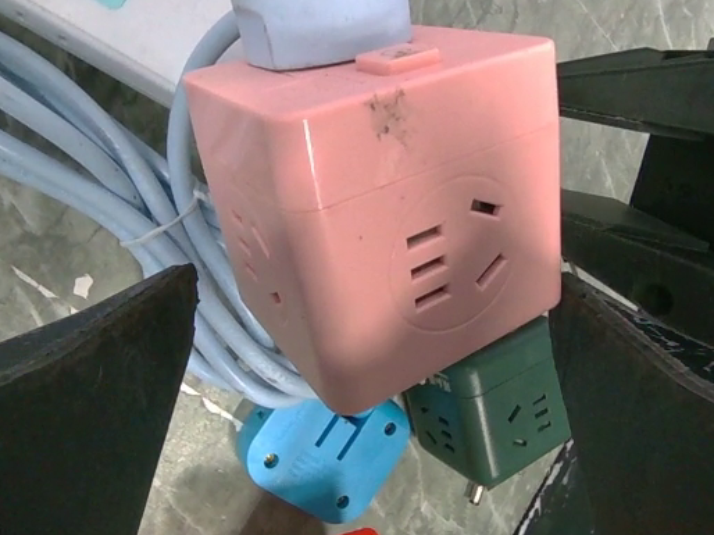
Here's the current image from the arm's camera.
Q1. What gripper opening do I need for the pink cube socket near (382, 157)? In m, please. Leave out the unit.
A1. 0.070

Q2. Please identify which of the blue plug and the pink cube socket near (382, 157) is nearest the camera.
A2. pink cube socket

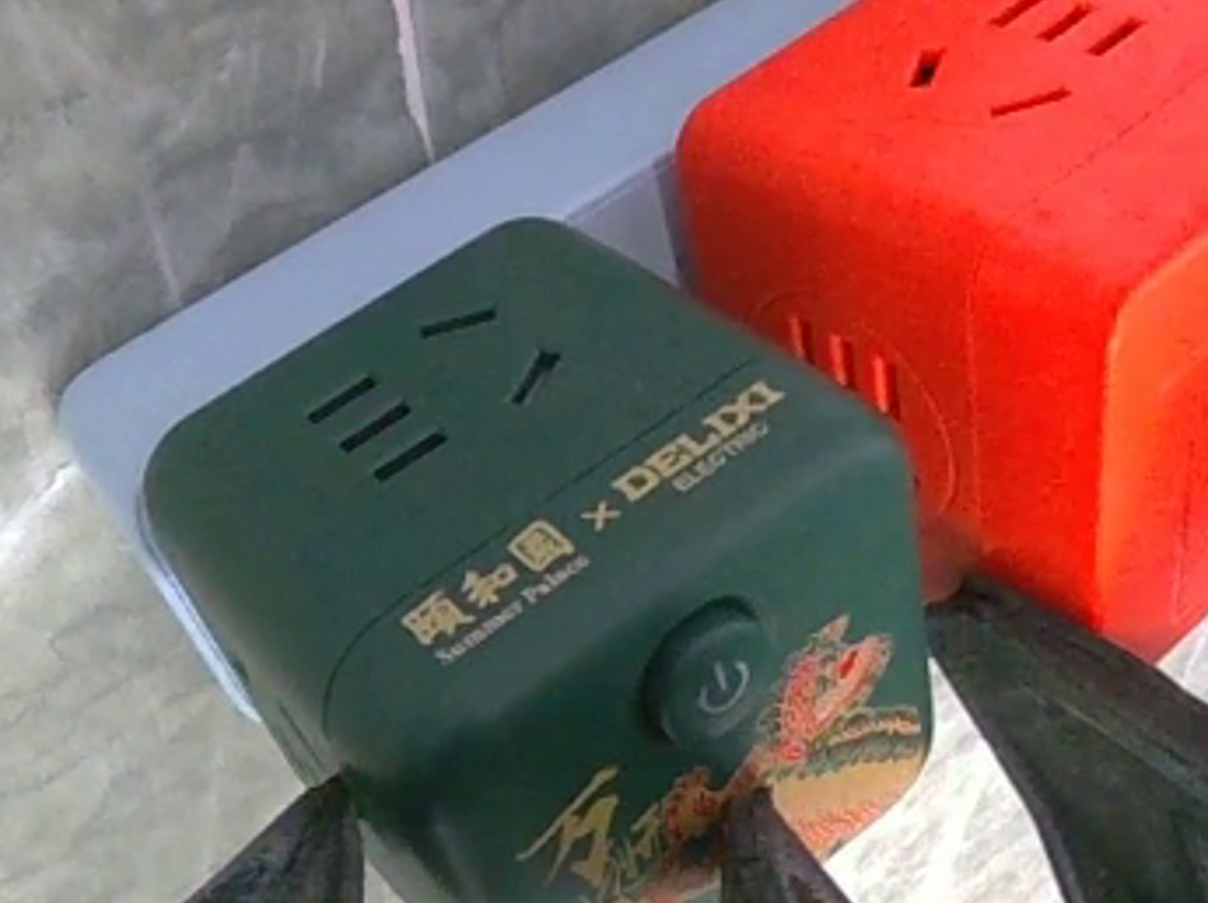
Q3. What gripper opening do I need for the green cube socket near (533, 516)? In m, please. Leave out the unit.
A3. 0.054

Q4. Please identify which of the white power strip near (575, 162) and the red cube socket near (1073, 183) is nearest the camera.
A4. red cube socket

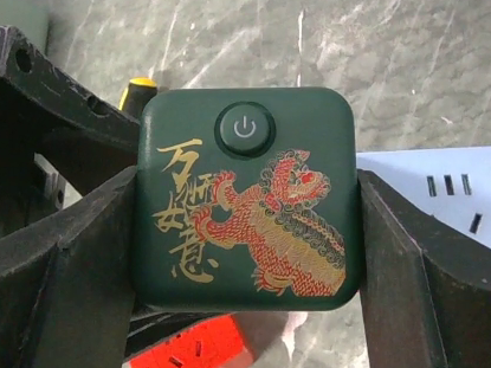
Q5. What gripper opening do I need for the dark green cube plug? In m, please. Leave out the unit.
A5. 0.055

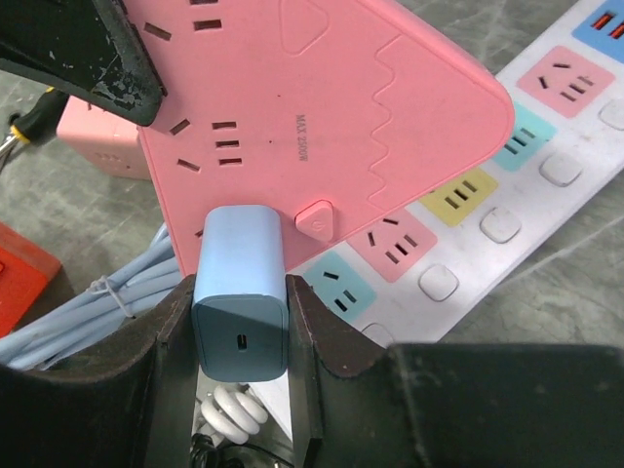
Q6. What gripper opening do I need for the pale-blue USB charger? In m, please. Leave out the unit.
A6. 0.025

